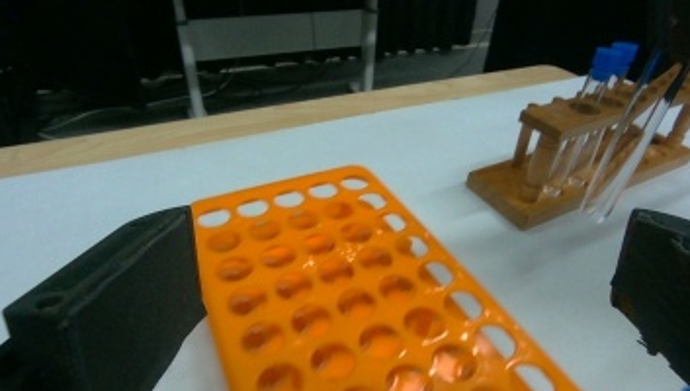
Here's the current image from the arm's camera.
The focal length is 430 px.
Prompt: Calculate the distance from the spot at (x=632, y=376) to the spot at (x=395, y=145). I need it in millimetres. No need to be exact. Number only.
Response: 267

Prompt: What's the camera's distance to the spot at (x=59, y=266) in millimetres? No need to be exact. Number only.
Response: 276

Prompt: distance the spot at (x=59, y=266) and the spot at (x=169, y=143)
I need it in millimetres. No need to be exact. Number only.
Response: 193

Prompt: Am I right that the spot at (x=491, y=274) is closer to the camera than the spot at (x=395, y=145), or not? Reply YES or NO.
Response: YES

